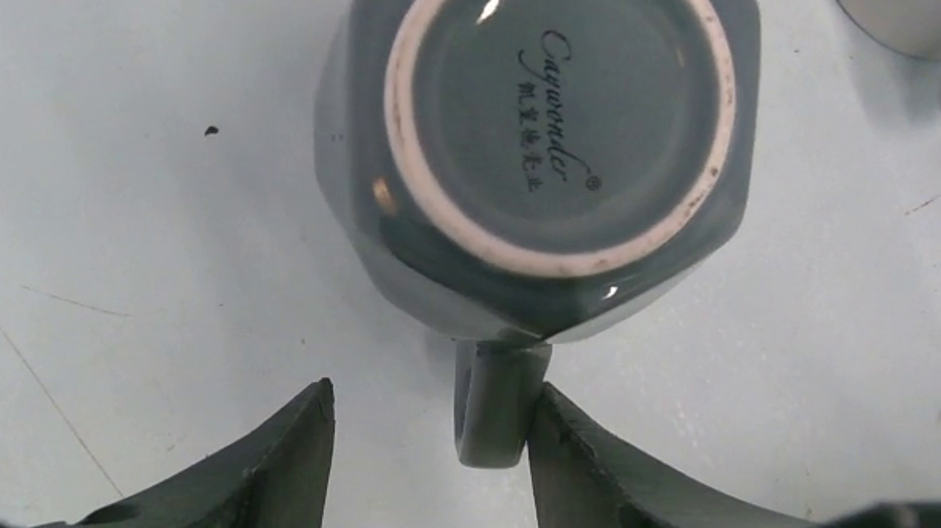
Please say if the dark grey glazed ceramic mug is on the left or right of the tool.

Right

